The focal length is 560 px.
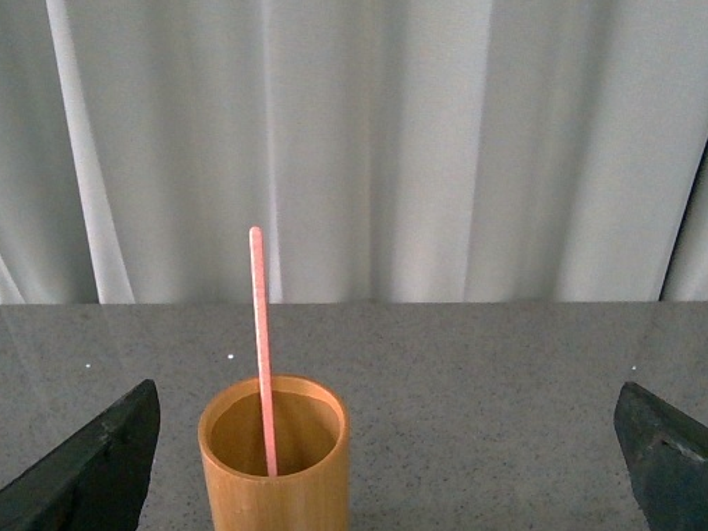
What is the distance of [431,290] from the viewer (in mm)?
645

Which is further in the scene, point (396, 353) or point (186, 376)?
point (396, 353)

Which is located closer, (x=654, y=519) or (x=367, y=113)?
(x=654, y=519)

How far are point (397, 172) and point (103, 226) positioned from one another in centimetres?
31.8

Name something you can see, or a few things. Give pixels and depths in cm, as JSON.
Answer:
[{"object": "holder", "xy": [276, 489], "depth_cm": 26.8}, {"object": "chopstick", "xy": [262, 350], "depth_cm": 32.3}]

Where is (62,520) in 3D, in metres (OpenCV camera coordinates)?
(-0.037, 0.032, 0.068)

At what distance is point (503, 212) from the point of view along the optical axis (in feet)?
1.95

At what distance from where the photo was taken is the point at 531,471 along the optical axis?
17.15 inches

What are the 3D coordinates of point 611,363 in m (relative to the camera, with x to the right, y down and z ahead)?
(0.254, 0.097, 0.557)

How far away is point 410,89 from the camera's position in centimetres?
53.8

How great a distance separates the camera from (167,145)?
1.832 ft

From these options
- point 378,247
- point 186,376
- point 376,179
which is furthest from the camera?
point 378,247

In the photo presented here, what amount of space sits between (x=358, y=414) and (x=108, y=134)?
14.01 inches

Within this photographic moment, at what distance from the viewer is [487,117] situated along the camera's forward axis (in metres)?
0.53

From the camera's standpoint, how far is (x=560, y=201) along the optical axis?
61.6 cm

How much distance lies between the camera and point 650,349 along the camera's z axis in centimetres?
57.6

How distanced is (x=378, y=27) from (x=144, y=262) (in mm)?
352

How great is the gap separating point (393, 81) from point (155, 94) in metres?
0.23
